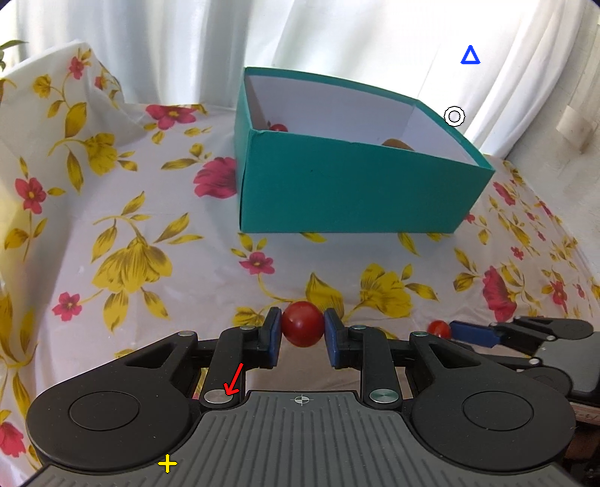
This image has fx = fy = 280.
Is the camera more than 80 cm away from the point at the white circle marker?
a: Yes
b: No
b: No
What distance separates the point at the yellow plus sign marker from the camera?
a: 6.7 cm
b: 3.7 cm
b: 3.7 cm
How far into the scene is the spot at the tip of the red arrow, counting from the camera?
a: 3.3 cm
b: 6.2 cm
b: 6.2 cm
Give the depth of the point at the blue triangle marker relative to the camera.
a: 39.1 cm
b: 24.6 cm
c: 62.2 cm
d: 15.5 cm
a: 39.1 cm
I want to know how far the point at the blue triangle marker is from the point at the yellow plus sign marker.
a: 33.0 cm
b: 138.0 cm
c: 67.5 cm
c: 67.5 cm
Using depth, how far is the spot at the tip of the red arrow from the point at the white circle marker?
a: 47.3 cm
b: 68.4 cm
b: 68.4 cm
